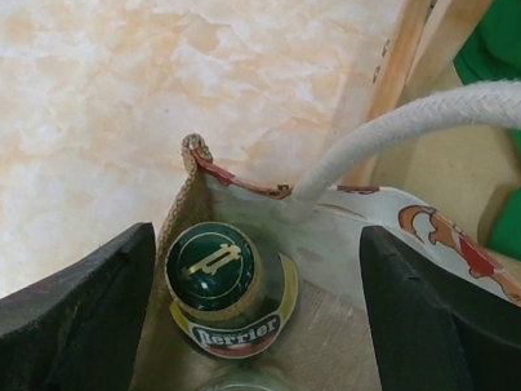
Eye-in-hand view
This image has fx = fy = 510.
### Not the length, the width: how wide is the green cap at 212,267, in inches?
1.0 inches

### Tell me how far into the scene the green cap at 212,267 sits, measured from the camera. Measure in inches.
5.5 inches

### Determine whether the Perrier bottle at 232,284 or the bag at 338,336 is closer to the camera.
the Perrier bottle

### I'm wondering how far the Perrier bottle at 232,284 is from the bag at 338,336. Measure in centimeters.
19.2 centimeters

